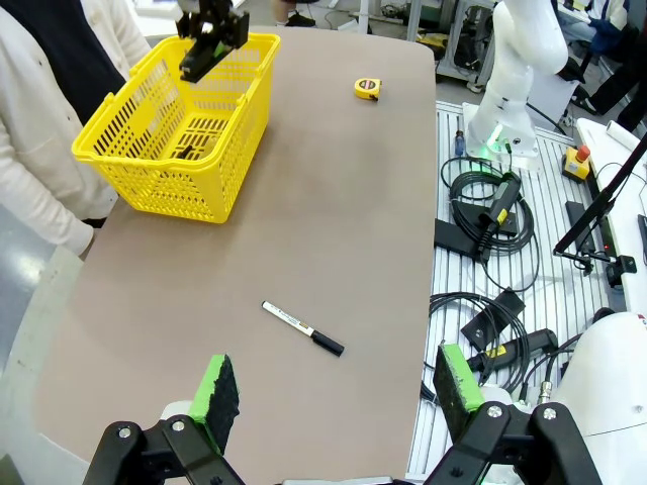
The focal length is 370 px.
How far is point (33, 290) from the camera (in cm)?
149.5
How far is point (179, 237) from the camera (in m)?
0.596
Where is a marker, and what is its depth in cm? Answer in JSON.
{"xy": [329, 344], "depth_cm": 49.9}
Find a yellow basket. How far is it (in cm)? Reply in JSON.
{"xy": [135, 140], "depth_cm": 59.5}
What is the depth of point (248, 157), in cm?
63.6
